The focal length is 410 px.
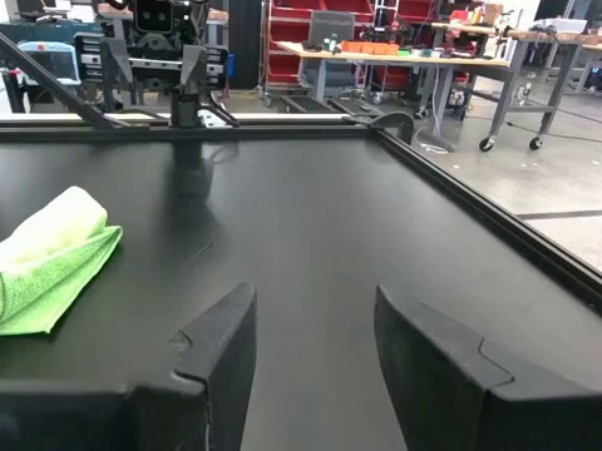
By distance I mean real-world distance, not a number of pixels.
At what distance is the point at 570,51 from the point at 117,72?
4.313 meters

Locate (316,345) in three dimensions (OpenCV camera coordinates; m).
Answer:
(0.012, 0.093, 0.316)

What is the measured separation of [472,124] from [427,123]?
1.729ft

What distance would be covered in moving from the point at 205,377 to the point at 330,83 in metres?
3.806

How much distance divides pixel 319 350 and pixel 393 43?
371.2 cm

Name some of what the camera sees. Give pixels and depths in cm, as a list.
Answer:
- towel [20, 271]: 29.2 cm

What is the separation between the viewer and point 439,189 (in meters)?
0.604

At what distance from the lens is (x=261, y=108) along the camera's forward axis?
345.2cm

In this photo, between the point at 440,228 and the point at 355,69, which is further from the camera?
the point at 355,69

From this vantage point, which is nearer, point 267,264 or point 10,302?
point 10,302

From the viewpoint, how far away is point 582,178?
309.6cm

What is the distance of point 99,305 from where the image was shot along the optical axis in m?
0.326

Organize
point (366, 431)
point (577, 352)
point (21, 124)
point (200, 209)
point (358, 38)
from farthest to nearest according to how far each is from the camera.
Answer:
point (358, 38), point (21, 124), point (200, 209), point (577, 352), point (366, 431)

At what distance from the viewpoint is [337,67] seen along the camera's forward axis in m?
3.591

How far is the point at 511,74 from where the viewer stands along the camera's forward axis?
3319 millimetres

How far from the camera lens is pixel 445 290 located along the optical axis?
0.394 meters

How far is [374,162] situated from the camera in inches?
26.86

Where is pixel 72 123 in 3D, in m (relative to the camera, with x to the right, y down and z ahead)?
(-0.397, -0.177, 0.680)
